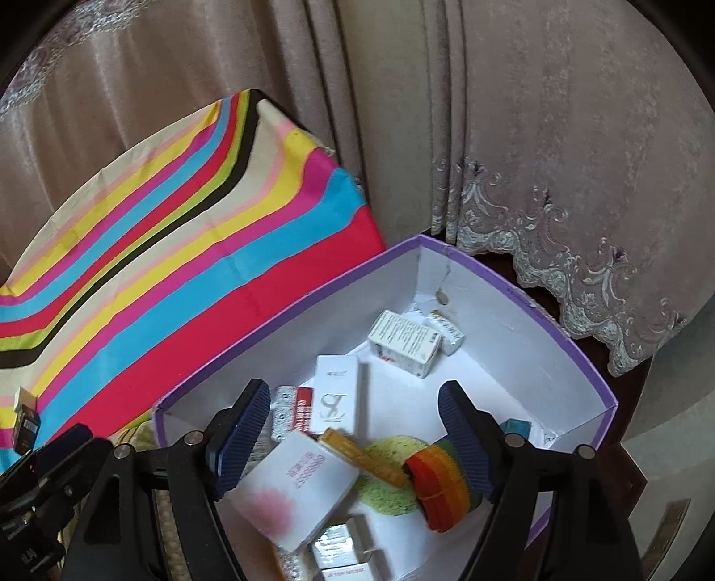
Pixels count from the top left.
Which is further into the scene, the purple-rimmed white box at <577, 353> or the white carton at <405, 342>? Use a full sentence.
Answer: Measured from the camera, the farther of the purple-rimmed white box at <577, 353> and the white carton at <405, 342> is the white carton.
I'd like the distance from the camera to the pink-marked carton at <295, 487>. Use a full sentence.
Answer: From where the picture was taken, the pink-marked carton at <295, 487> is about 167 millimeters away.
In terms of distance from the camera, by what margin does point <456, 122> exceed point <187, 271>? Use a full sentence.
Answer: Point <456, 122> is more remote from the camera than point <187, 271> by 356 millimeters.
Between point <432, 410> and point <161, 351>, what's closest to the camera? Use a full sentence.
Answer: For point <432, 410> versus point <161, 351>, closer to the camera is point <161, 351>.
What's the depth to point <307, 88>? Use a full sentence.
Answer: The camera depth at point <307, 88> is 444 millimeters.
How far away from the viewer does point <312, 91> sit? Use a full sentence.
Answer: Relative to the camera, point <312, 91> sits at a depth of 451 millimeters.
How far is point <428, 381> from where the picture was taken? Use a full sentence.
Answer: The distance between the camera and point <428, 381> comes out to 283 millimeters.
